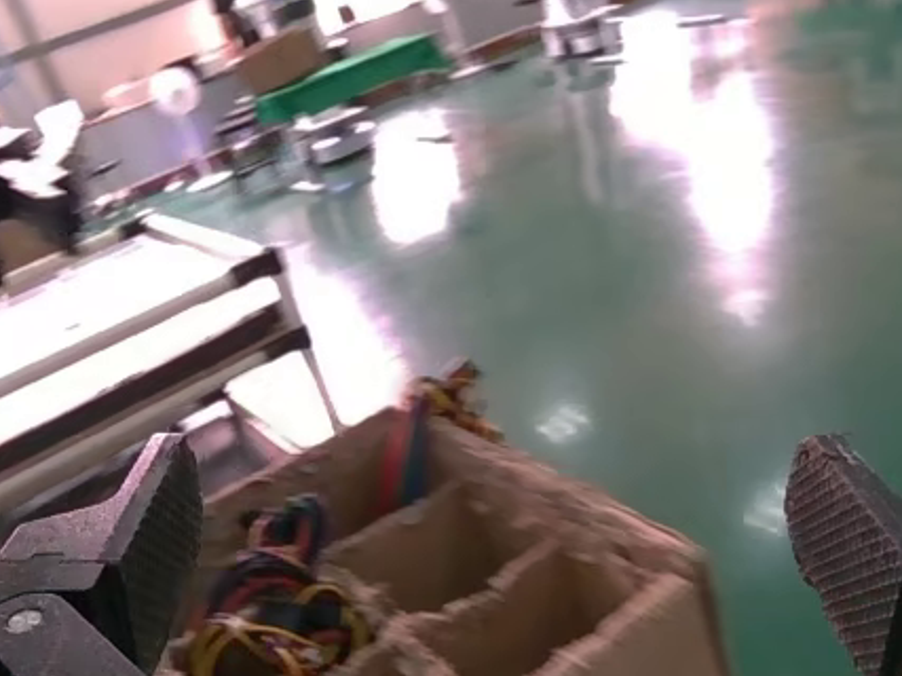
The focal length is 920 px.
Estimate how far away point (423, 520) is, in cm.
48.7
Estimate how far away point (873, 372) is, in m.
2.121
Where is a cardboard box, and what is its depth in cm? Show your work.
Location: (282, 58)
Edge pixels: (241, 77), (318, 44)
Size in the image = sqrt((318 - 241)^2 + (77 - 44)^2) = 84 px
Real size ≈ 48.1 cm
Distance from the camera = focal length * real size / size in the image = 920 * 48.1 / 84 = 526.8 cm
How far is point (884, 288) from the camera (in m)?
2.435
